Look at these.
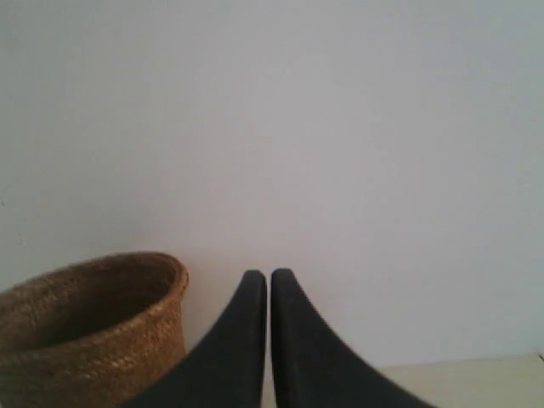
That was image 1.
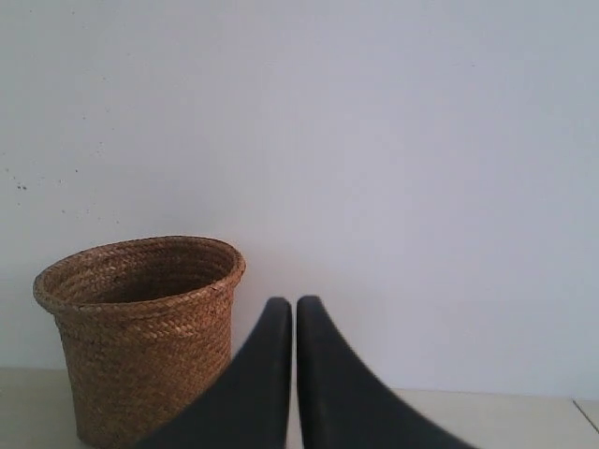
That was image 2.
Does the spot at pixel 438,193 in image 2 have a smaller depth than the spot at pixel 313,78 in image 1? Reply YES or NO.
NO
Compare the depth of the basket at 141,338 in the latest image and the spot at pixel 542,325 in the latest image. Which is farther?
spot at pixel 542,325 in the latest image
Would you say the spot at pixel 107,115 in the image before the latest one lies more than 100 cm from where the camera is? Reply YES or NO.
NO
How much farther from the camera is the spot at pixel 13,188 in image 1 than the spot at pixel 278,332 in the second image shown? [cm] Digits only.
51.8
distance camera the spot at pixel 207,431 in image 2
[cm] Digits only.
6.2
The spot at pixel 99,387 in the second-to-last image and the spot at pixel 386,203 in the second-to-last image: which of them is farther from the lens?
spot at pixel 386,203 in the second-to-last image
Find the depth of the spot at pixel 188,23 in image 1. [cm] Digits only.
55.4
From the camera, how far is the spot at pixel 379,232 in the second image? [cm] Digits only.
69.6
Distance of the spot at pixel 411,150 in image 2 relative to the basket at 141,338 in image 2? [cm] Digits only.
43.1
